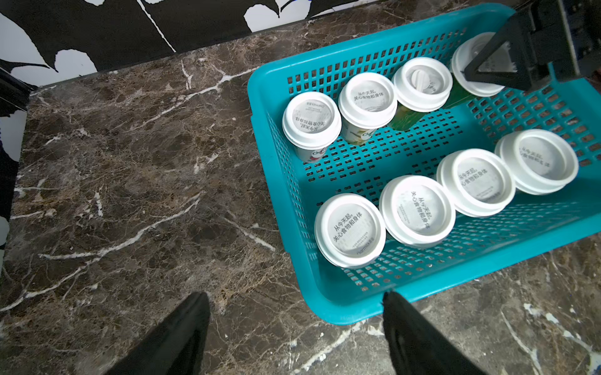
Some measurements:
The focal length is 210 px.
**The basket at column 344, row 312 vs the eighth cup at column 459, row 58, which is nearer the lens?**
the basket

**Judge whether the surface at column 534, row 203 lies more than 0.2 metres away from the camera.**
yes

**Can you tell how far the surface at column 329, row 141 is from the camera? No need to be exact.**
around 0.25 metres

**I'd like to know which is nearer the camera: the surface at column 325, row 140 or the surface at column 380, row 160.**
the surface at column 325, row 140

